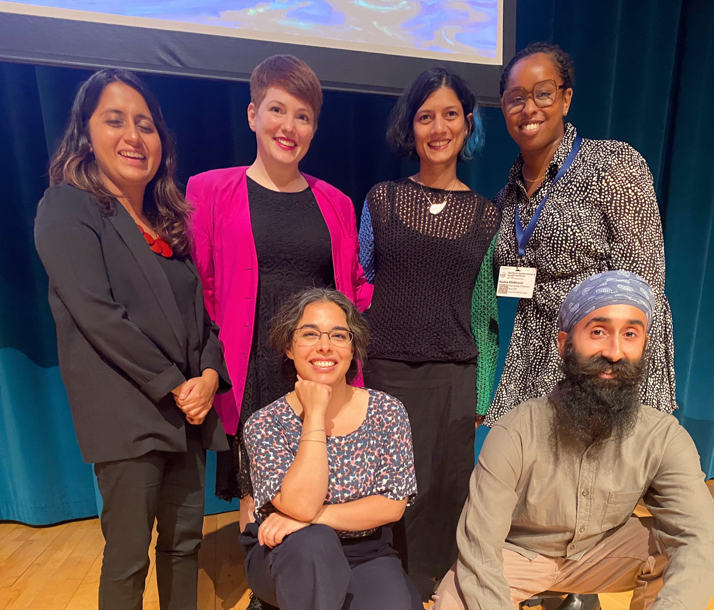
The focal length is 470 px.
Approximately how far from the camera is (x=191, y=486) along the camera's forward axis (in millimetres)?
1368

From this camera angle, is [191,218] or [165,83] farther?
[165,83]

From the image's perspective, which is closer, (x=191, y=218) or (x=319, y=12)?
(x=191, y=218)

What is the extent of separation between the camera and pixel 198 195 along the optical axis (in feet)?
5.02

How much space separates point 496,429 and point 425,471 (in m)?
0.47

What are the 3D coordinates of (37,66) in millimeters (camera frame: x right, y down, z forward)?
(-1315, -981, 1917)

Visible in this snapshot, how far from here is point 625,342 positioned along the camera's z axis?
1198 millimetres

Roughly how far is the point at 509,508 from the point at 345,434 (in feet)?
1.55

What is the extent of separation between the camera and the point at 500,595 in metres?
1.12

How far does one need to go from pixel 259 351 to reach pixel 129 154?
68 cm

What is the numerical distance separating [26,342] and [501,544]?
2.16 m

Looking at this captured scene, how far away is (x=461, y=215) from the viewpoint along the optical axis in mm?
1624

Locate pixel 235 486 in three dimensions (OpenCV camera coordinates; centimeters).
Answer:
(-42, 63, 161)

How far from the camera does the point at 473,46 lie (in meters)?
2.14

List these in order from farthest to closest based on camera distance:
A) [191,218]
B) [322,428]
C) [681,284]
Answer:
[681,284] > [191,218] > [322,428]

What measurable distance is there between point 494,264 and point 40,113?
2011mm

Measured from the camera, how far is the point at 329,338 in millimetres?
1290

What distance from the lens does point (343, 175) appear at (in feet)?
7.52

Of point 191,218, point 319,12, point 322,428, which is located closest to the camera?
point 322,428

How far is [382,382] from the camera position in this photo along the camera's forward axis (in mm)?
1634

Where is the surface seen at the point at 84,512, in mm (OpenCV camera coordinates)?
(-1392, 1061, 2379)

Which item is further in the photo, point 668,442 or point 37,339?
point 37,339

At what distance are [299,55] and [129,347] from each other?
1.38 metres
